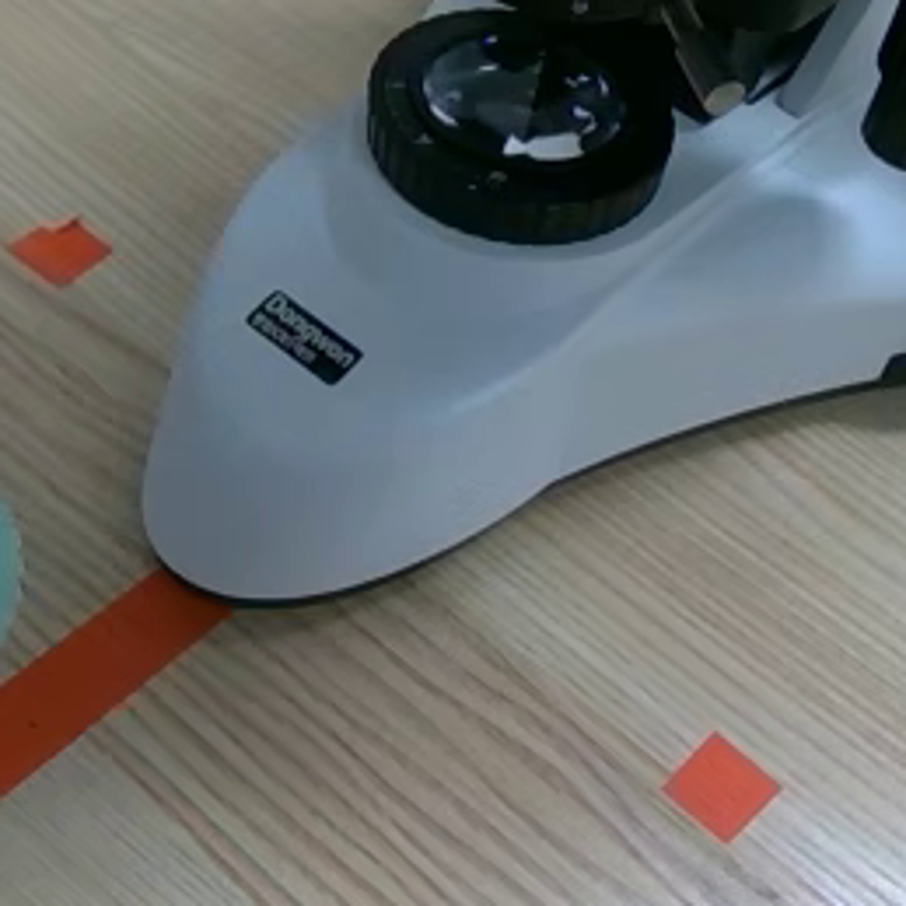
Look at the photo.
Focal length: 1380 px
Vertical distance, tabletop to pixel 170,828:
0.0 inches
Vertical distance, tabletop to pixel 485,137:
3.4 inches
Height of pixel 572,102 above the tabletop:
3.4 inches
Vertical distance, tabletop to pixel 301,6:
0.0 inches
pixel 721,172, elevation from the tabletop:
2.8 inches
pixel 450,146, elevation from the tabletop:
3.4 inches
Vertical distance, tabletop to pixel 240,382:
2.0 inches
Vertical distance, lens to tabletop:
10.4 inches
